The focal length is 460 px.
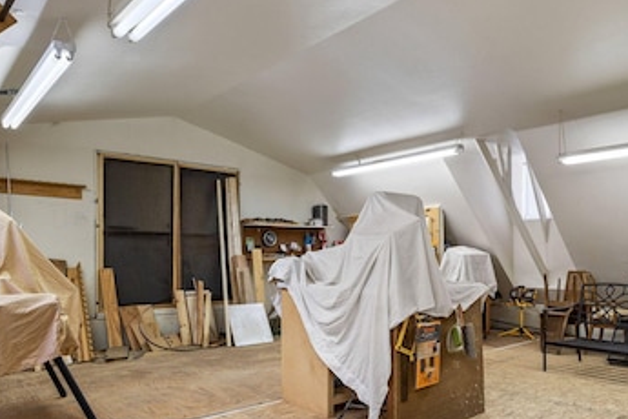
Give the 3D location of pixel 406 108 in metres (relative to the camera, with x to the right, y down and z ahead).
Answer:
(1.14, -1.16, 5.48)

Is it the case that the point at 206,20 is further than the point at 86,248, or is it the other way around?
the point at 86,248

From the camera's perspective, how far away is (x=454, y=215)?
23.9 ft

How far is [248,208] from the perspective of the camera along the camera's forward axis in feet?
27.5

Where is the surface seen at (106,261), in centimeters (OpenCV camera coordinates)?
(-277, 80, 730)

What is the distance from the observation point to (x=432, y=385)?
10.2ft

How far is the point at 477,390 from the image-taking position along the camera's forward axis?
131 inches

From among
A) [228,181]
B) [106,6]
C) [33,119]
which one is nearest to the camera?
[106,6]

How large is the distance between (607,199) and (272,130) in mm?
4787

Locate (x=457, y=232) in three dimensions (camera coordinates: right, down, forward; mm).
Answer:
(2464, 390, 7489)

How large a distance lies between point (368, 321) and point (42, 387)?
12.3 ft

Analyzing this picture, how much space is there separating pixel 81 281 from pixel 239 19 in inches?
178

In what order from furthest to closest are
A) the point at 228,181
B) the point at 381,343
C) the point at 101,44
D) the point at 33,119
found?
the point at 228,181 > the point at 33,119 > the point at 101,44 > the point at 381,343

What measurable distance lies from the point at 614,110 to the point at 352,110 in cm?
299

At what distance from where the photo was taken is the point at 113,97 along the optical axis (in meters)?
6.26

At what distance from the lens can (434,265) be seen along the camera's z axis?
3163 millimetres

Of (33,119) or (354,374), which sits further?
(33,119)

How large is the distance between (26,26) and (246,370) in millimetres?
3607

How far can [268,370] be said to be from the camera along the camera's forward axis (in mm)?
5334

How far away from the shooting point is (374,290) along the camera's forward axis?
3.18 metres

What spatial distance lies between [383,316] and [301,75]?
3.28m

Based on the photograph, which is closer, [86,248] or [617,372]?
[617,372]

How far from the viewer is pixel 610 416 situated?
3069 millimetres
